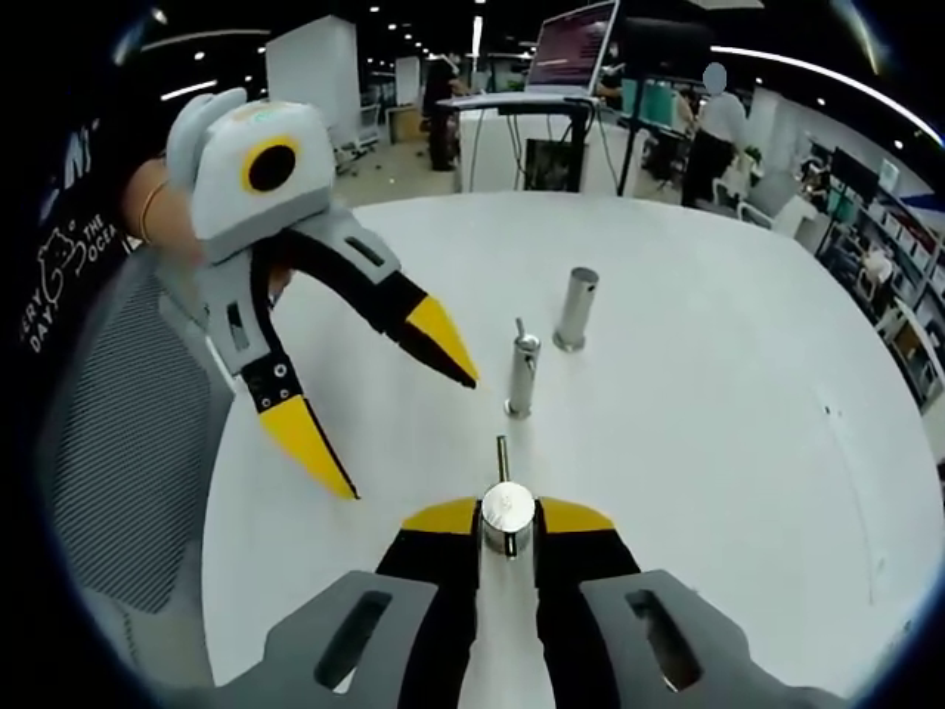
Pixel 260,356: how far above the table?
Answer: 100 mm
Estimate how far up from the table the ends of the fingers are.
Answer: 42 mm
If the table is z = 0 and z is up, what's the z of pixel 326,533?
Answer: 0 mm
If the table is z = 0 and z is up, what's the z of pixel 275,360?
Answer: 96 mm
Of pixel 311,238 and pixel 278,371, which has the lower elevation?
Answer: pixel 278,371
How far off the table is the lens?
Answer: 178 mm
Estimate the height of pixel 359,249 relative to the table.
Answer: 104 mm
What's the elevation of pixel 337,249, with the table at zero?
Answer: 109 mm
